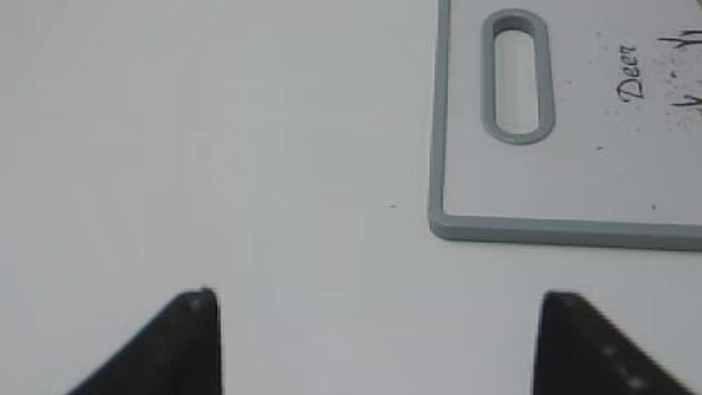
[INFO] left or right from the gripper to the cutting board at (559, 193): right
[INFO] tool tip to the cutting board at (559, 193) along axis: 11.2 inches
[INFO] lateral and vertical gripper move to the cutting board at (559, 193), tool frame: 3.8 inches right and 4.1 inches down
